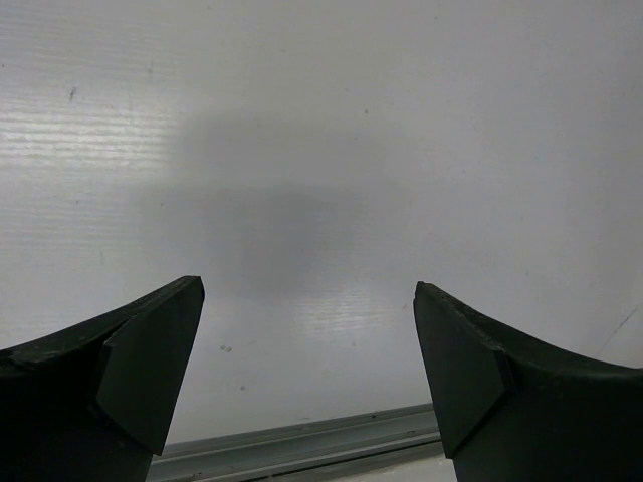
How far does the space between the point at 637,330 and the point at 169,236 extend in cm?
55.8

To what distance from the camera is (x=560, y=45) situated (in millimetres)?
359

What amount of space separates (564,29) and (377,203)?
239 mm

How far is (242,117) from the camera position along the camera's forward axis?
284 mm

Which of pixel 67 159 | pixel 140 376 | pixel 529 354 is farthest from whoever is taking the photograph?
pixel 67 159

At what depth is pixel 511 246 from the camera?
1.291 ft

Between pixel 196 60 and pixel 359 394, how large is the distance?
31.3 cm

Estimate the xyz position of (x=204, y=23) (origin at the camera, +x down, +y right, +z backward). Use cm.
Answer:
(-14.9, -7.9, -26.3)

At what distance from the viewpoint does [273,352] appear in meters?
0.34

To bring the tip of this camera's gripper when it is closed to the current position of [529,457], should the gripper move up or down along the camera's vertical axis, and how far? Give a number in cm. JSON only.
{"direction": "down", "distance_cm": 2.2}

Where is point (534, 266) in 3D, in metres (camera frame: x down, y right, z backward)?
(0.023, 0.223, -0.410)

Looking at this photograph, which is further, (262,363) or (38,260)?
(262,363)

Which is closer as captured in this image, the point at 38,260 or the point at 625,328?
the point at 38,260

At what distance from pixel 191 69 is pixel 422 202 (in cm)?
21.2

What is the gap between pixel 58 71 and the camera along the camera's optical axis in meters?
0.24

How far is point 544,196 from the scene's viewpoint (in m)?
0.39

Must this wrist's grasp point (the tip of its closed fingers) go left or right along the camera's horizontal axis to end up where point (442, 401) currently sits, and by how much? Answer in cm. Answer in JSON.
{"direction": "right", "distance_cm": 4.2}

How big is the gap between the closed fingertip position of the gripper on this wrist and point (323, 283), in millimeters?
186

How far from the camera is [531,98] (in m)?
0.36

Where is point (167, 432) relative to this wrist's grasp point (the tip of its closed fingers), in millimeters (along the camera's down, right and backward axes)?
(41, -42, 29)

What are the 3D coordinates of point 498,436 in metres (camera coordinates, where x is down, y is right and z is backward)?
(0.039, 0.036, -0.079)

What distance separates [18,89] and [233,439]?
0.30 metres

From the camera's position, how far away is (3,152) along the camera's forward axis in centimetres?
24.3

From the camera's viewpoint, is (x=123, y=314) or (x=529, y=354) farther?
(x=123, y=314)

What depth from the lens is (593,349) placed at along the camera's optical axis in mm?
471

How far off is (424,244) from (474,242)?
56mm

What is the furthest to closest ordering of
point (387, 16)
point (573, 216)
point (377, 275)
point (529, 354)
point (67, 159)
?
point (573, 216) > point (377, 275) > point (387, 16) > point (67, 159) > point (529, 354)
